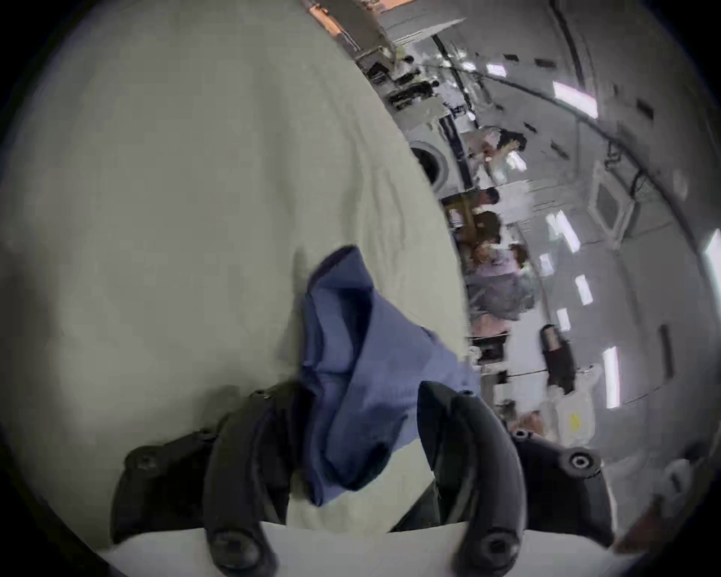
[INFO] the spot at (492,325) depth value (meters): 1.93
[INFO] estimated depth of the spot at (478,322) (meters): 2.01
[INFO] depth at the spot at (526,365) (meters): 4.96
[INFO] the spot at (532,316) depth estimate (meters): 5.24
